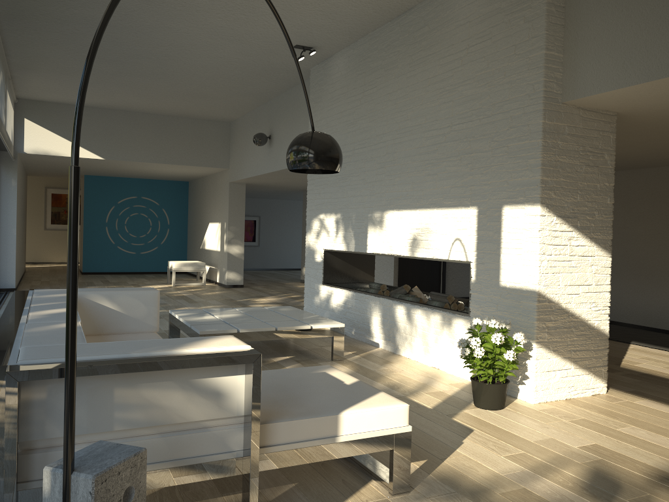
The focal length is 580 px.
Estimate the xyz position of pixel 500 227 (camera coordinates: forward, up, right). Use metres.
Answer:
(4.03, 0.11, 1.15)

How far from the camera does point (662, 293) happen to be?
6768 millimetres

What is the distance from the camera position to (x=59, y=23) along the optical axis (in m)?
5.69

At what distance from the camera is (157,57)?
22.1 feet

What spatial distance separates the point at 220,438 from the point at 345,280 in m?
4.74

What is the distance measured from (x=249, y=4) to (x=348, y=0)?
0.88 m

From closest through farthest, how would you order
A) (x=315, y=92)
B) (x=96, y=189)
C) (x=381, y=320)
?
(x=381, y=320) → (x=315, y=92) → (x=96, y=189)

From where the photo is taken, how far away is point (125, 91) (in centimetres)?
844

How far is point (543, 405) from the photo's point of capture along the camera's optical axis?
12.2 ft

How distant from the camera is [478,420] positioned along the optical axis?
11.0 feet

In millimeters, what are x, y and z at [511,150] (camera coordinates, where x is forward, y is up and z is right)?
(3939, 631, 1206)

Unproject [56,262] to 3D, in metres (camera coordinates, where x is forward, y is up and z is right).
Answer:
(16.01, -0.52, -7.68)

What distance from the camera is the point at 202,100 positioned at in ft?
29.2

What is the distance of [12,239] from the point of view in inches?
361

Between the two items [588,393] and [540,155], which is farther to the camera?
[588,393]

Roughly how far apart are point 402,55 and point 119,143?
628cm

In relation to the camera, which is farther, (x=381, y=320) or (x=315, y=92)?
(x=315, y=92)

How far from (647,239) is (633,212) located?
39 centimetres

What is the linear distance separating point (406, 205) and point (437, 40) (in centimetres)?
139

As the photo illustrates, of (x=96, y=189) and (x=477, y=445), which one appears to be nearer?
(x=477, y=445)

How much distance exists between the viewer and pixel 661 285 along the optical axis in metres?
6.78

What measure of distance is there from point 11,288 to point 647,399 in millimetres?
8938

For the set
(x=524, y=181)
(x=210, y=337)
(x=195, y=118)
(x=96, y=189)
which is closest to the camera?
(x=210, y=337)
